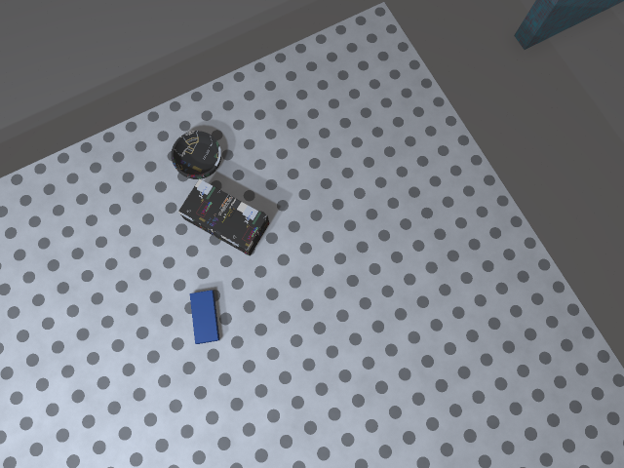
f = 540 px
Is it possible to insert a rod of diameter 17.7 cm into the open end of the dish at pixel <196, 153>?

No

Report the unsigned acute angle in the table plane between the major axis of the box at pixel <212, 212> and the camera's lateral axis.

29 deg

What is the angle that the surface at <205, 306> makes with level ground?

0 deg

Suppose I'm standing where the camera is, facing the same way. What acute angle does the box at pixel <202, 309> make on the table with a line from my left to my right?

81 deg

